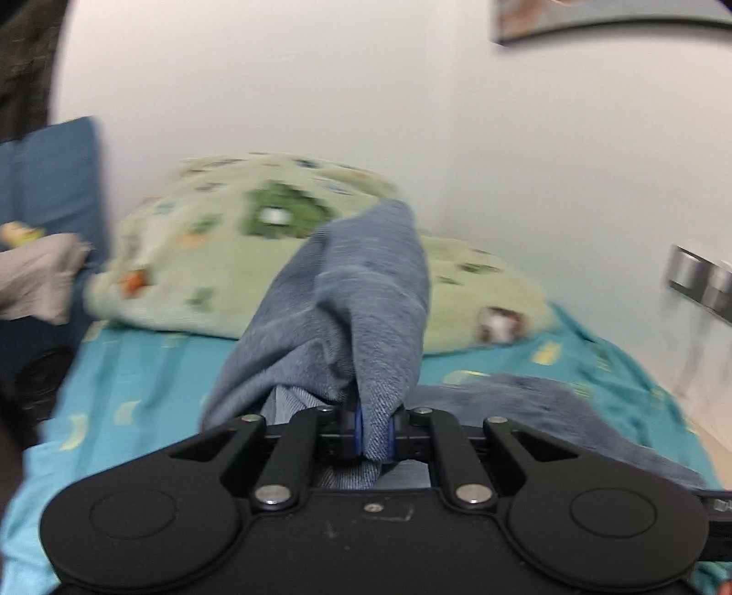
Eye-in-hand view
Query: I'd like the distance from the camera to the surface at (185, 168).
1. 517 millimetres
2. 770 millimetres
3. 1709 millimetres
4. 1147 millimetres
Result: 2
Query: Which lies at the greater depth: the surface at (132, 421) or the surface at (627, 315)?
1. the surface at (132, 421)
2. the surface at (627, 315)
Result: 2
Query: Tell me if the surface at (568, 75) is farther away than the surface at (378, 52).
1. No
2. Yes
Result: 1
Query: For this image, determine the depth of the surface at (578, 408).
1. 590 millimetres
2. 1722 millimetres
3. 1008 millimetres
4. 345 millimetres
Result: 4
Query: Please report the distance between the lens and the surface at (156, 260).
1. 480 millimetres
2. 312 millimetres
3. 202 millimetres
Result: 1
